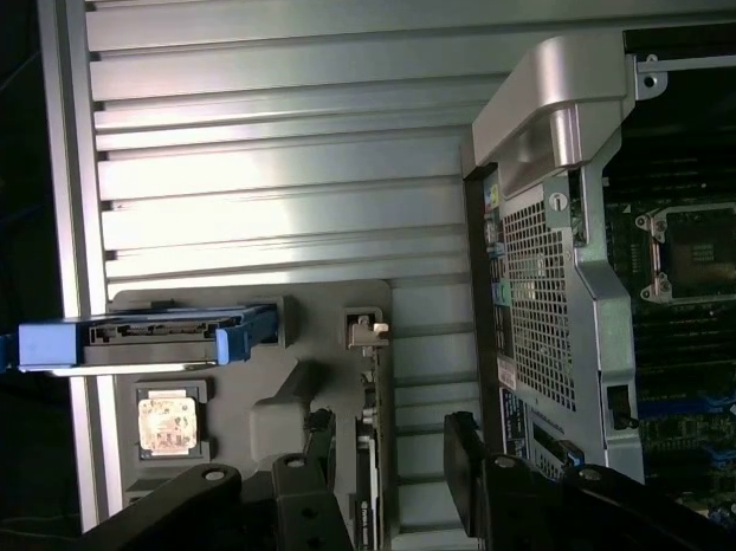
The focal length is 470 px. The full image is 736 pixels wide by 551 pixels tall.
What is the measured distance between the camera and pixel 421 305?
374 mm

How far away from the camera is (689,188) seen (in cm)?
35.8

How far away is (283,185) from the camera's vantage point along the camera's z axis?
37.4 centimetres

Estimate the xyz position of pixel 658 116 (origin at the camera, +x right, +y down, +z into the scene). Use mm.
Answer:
(200, -110, 322)

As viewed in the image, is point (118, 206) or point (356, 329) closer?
point (356, 329)

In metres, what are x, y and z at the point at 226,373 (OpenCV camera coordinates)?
(-0.111, 0.077, 0.364)

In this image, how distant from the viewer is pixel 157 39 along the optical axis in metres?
0.37

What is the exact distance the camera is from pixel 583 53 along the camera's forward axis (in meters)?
0.21

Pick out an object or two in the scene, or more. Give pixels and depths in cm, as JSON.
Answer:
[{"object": "holder", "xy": [258, 409], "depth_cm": 22.8}, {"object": "processor chip", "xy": [168, 423], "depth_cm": 34.7}, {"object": "gpu", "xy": [368, 438], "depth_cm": 29.6}]

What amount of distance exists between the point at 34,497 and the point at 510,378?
1.37 metres

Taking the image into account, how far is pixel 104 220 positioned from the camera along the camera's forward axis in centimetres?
37.1

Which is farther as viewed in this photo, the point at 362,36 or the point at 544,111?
the point at 362,36

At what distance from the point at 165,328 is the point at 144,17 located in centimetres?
29.4

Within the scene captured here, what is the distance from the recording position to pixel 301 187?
374 mm

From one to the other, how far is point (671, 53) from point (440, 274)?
0.21 m

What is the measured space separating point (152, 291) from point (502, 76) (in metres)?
0.33

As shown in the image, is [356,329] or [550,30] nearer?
[356,329]

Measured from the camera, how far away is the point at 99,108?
0.38 meters
